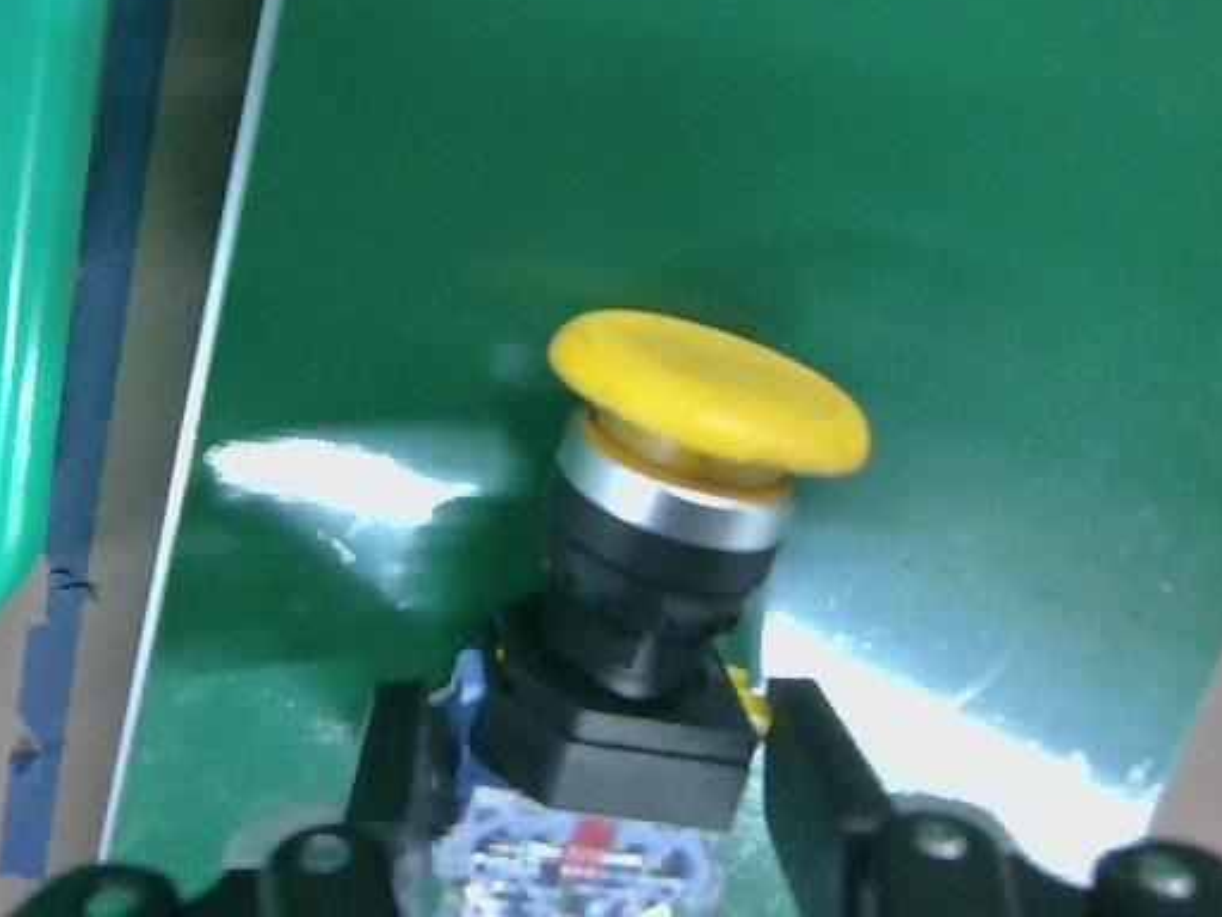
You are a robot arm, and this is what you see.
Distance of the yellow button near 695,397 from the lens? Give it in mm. 124
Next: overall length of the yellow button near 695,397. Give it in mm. 39
